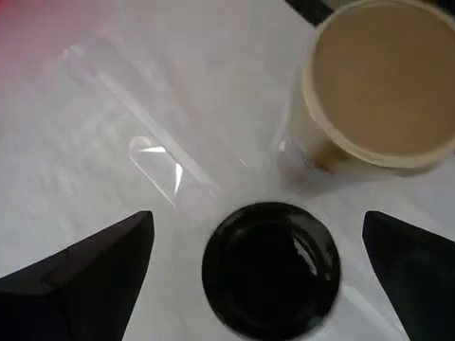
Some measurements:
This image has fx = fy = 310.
In a mirrored copy of the camera image, which side of the tan-lidded jar @ (394, 85) would the dark-lidded jar @ (271, 270) appear on: left or right? Answer in JSON. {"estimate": "right"}
Poking the dark-lidded jar @ (271, 270) so it drifts toward the tan-lidded jar @ (394, 85): left or right side, as the camera sees it? Answer in JSON. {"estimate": "left"}
Zoomed in at the top of this image and scrolling down, which of the tan-lidded jar @ (394, 85) or the dark-lidded jar @ (271, 270) comes into view first? Answer in JSON. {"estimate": "the tan-lidded jar"}
